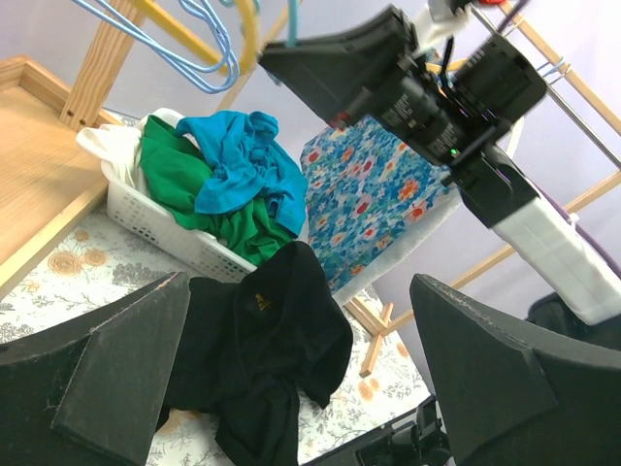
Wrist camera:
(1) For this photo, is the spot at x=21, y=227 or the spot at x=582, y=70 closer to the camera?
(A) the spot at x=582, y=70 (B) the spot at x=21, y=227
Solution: (B) the spot at x=21, y=227
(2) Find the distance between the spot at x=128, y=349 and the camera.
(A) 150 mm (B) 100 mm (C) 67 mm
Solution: (B) 100 mm
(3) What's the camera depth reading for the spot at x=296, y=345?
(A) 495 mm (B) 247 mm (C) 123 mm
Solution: (A) 495 mm
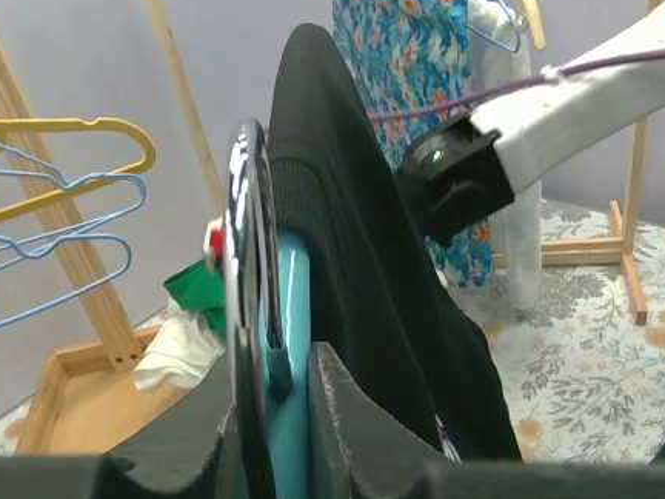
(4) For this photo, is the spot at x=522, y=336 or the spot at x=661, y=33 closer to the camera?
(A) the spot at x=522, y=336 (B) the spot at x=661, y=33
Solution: (B) the spot at x=661, y=33
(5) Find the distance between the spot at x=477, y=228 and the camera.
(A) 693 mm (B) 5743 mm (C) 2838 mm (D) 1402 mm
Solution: (A) 693 mm
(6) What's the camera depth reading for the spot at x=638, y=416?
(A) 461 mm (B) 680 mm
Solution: (B) 680 mm
